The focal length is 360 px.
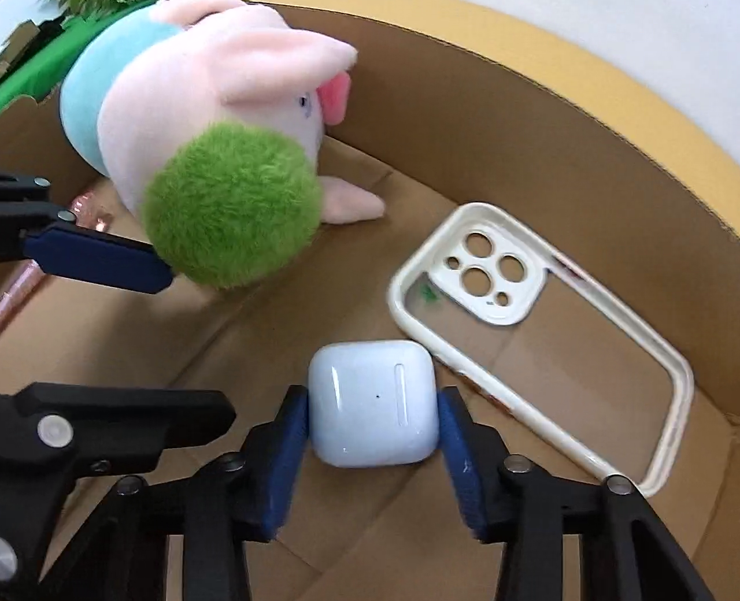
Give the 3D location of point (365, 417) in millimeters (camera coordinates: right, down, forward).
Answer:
(-1, 37, 108)

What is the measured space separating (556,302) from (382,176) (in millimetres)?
108

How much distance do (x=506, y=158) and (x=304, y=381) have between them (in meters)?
0.12

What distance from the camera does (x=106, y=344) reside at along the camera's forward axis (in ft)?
0.43

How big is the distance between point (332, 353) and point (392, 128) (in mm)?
114

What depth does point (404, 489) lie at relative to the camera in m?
0.11

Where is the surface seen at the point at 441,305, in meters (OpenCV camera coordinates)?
(0.029, 0.002, 0.143)

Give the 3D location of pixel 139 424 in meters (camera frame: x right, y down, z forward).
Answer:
(-0.050, 0.027, 0.062)

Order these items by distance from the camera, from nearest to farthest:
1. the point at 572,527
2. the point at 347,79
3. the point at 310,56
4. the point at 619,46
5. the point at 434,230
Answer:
the point at 572,527, the point at 310,56, the point at 347,79, the point at 434,230, the point at 619,46

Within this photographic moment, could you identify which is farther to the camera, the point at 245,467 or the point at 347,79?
the point at 347,79

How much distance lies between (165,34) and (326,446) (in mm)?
170

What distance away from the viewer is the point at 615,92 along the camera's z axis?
295mm

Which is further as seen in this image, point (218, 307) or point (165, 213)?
point (218, 307)

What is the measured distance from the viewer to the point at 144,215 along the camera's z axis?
0.310 ft

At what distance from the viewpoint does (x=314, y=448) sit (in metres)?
0.11

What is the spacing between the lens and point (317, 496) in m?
0.11

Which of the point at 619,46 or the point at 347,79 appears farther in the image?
the point at 619,46

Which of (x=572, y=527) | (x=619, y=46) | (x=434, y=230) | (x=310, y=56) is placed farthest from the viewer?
(x=619, y=46)

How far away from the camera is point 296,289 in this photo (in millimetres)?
147

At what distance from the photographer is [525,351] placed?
135 mm

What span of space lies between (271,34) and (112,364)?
5.78 inches

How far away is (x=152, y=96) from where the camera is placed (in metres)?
0.08

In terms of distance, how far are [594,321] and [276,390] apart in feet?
0.47
